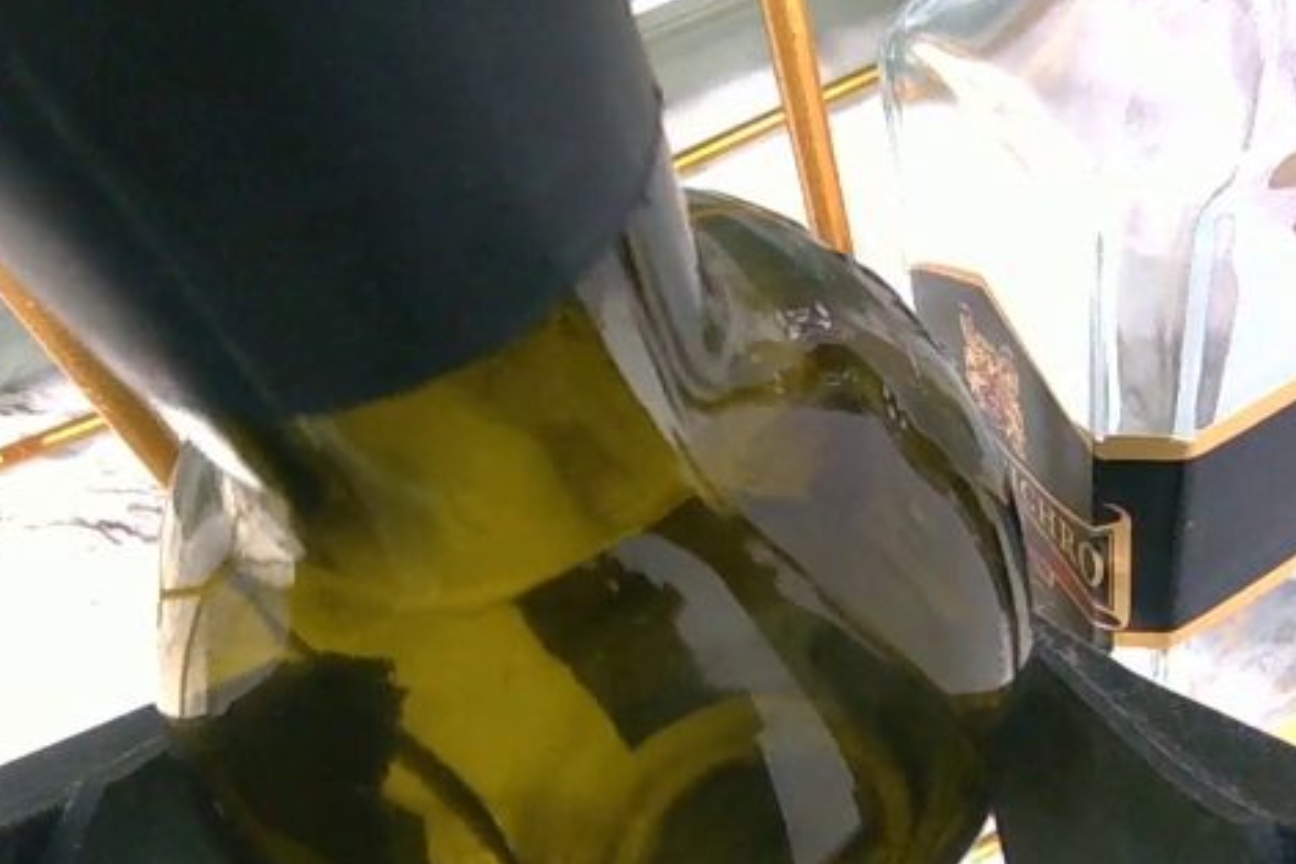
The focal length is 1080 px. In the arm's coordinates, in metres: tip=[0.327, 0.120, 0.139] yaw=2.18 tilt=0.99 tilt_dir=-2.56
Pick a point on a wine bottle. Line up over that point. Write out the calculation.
Wine bottle: at (592, 609)
Going straight down, the gripper lands at: (673, 622)
Offset right in the image ≈ -0.006 m
Offset up in the image ≈ 0.002 m
Image right, in the arm's axes = (cos(yaw), sin(yaw)) = (cos(2.18), sin(2.18)) = (-0.572, 0.820)
Image up, in the arm's axes = (-sin(yaw), cos(yaw)) = (-0.820, -0.572)
Move = offset right × image right + offset up × image up = -0.006 × (-0.572, 0.820) + 0.002 × (-0.820, -0.572) = (0.002, -0.006) m
Goal = tip + move = (0.327, 0.120) + (0.002, -0.006) = (0.329, 0.114) m
Length of the move = √(0.002² + (-0.006)²) = 0.006 m
Lined up before the move (within 0.02 m)? 0.006 < 0.02, so yes
